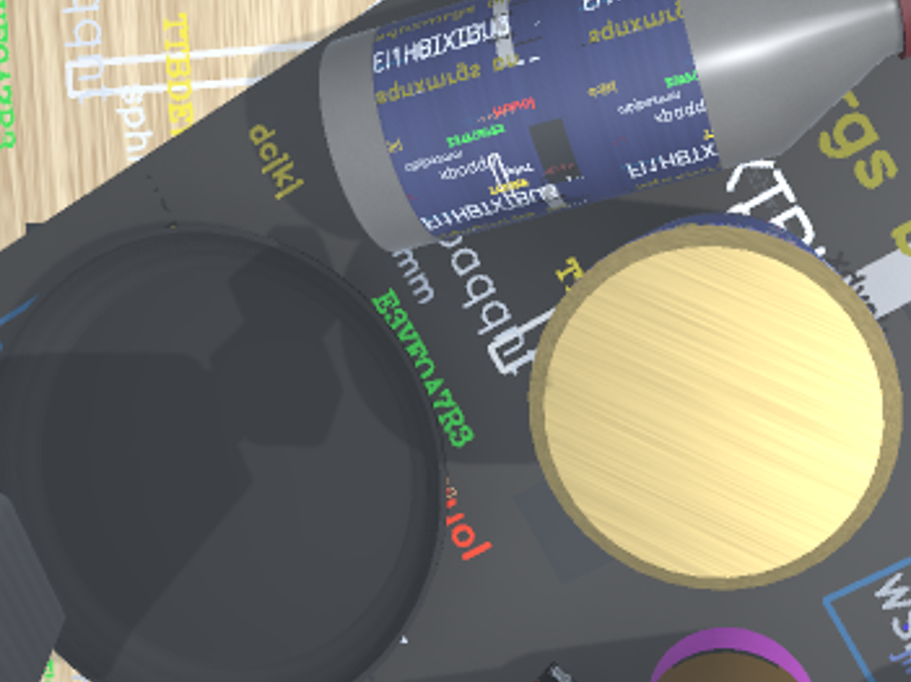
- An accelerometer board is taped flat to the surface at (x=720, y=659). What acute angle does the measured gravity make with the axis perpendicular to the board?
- 90°
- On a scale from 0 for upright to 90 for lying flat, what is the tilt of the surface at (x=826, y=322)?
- 90°
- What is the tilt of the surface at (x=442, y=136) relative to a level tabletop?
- 12°
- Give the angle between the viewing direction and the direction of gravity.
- 18°
